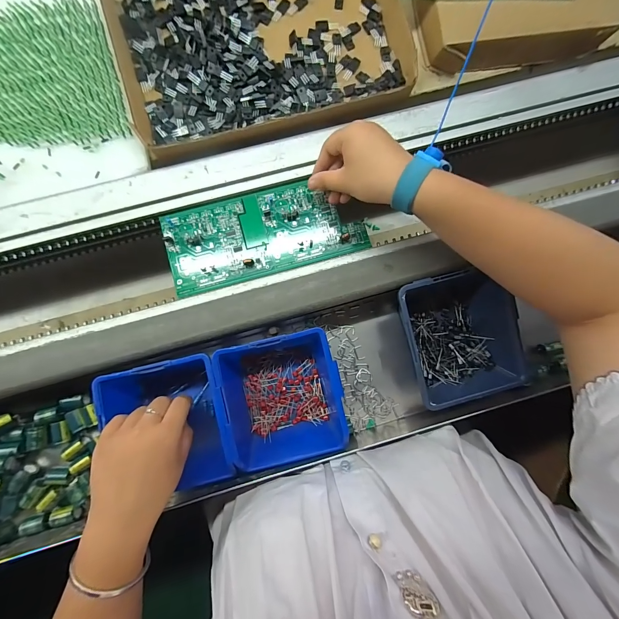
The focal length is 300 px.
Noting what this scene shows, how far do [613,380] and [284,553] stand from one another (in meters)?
0.266

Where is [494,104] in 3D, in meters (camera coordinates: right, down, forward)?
(0.216, -0.239, 0.351)

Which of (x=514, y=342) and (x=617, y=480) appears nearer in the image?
(x=617, y=480)

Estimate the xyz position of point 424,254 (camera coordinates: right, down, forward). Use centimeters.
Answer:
(12.6, -6.0, 33.0)

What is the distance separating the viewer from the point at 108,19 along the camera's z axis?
0.318 metres

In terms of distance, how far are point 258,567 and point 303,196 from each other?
34.1cm

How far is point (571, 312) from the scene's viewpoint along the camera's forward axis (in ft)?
0.807

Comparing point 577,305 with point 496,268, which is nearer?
point 577,305

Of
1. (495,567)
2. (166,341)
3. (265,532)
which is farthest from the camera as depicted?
(166,341)

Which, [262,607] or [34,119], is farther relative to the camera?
[34,119]

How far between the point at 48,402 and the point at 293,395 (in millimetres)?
278

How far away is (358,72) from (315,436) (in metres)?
0.429

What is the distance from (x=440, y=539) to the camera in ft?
0.658

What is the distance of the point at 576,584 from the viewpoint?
0.532 feet

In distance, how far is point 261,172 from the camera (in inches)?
13.10

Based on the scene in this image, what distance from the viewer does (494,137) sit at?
1.209 ft

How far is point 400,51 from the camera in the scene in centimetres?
34.7

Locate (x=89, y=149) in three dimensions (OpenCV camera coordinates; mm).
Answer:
(-245, -178, 335)

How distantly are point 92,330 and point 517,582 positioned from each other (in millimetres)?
395

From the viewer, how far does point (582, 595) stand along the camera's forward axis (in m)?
0.158

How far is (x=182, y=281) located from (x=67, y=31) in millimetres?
309

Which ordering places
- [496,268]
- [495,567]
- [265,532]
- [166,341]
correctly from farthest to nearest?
1. [166,341]
2. [496,268]
3. [265,532]
4. [495,567]

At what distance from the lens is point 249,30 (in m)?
0.349
